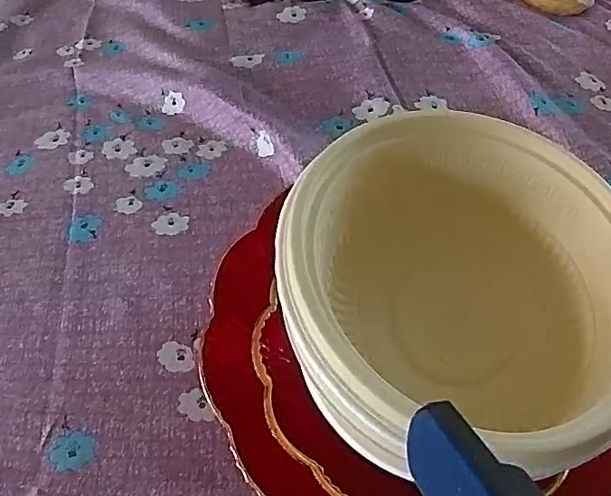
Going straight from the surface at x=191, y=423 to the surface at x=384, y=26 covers 14.8 inches.
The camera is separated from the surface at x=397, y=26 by 18.2 inches.
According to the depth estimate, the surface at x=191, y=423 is 9.6 inches from the camera.
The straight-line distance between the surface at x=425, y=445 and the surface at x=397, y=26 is 16.9 inches.
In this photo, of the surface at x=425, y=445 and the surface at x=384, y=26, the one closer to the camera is the surface at x=425, y=445.
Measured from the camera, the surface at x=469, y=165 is 9.1 inches away.
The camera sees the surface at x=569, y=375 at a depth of 7.7 inches.
